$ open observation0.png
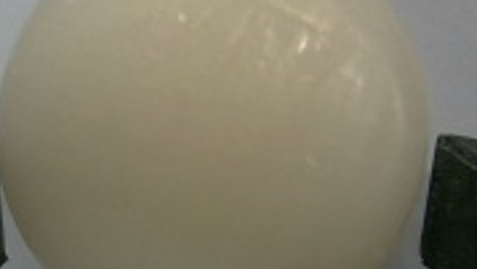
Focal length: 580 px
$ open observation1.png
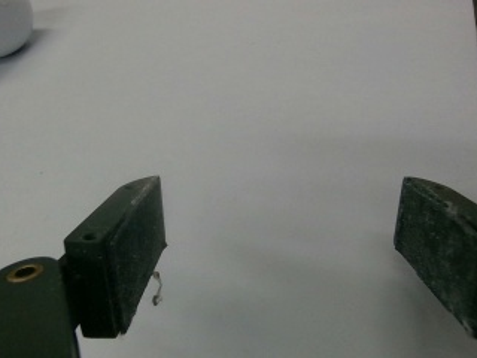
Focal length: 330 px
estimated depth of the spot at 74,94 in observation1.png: 24.1 cm
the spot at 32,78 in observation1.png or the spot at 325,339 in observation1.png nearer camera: The spot at 325,339 in observation1.png
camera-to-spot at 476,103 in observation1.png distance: 12.9 cm
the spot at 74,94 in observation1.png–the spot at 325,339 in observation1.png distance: 23.2 cm
